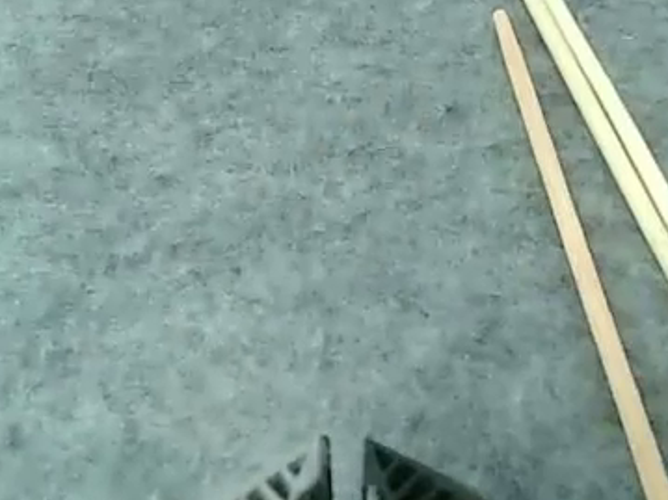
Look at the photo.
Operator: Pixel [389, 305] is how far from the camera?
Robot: Approximately 8.2 in
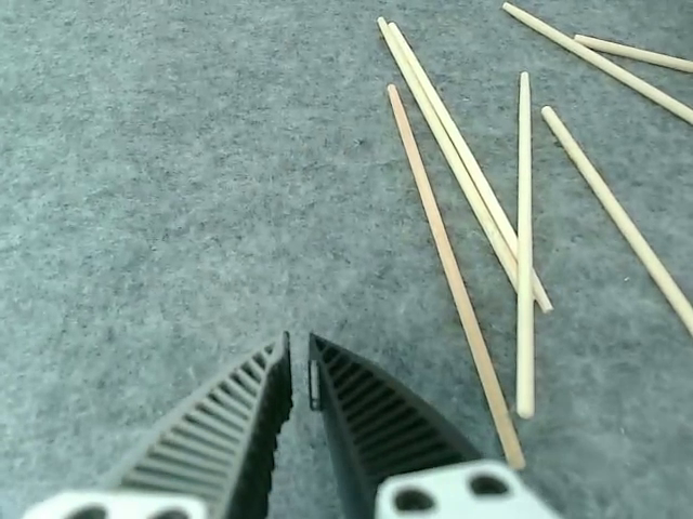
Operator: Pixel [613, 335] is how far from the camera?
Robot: Approximately 7.7 in
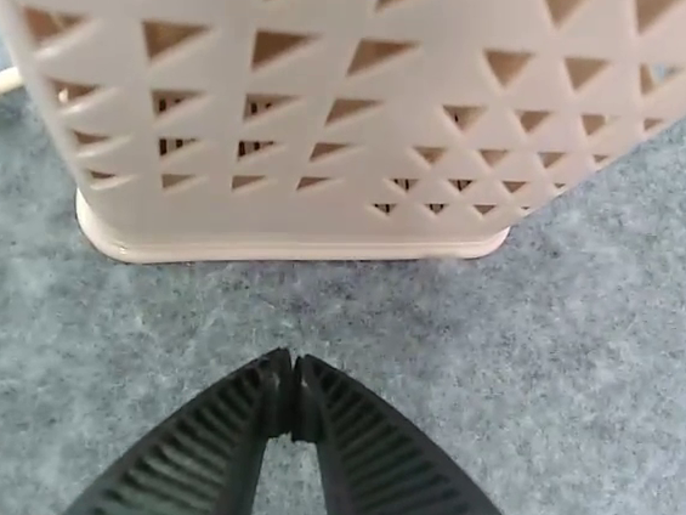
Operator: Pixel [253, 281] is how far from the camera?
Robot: Approximately 6.6 in
